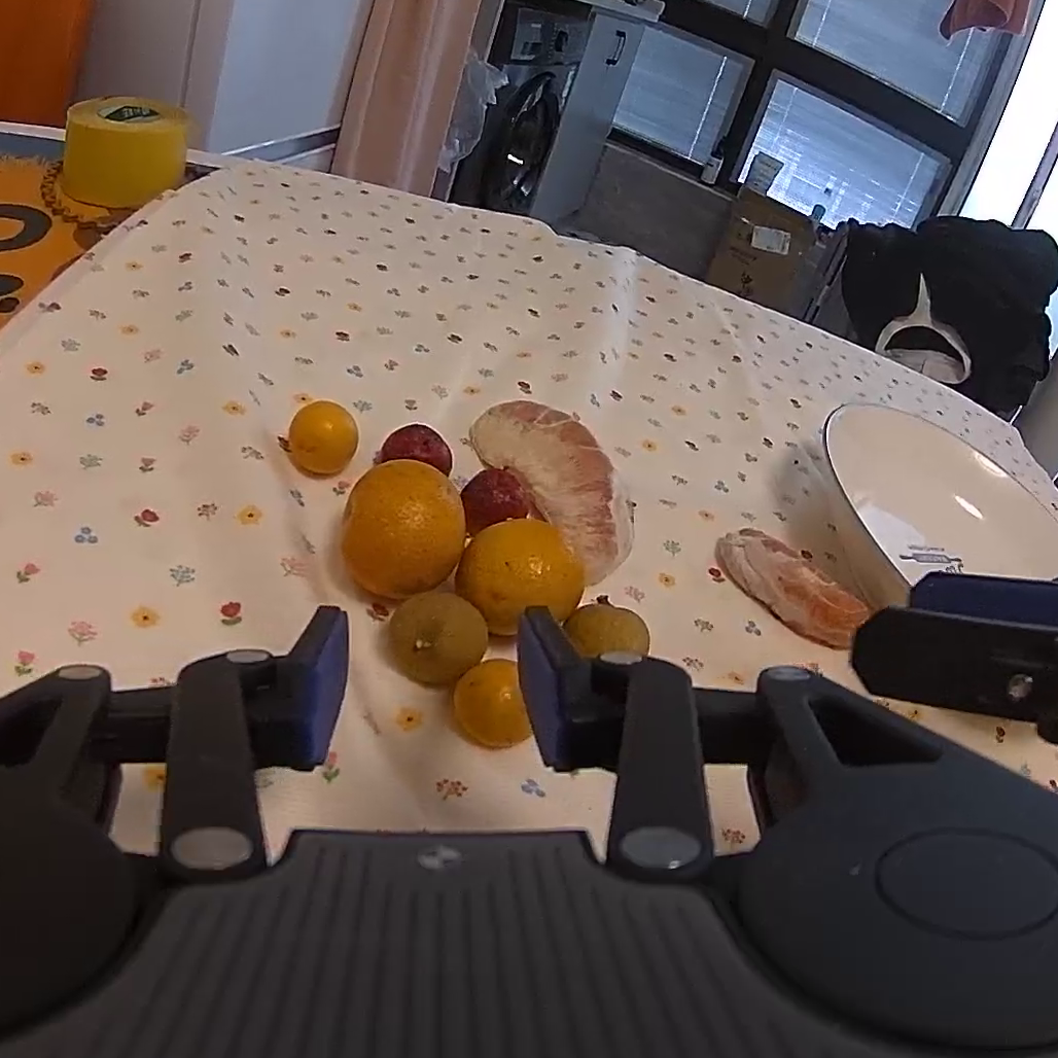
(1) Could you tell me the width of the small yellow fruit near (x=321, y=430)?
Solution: The small yellow fruit near (x=321, y=430): about 0.024 meters.
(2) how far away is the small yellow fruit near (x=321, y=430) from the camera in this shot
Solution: Its depth is about 0.265 meters.
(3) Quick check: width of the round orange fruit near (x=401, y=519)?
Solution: Best guess: 0.036 meters.
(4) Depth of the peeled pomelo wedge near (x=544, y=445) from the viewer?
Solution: Approximately 0.298 meters.
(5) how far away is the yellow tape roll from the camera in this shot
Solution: Looks like 0.394 meters.
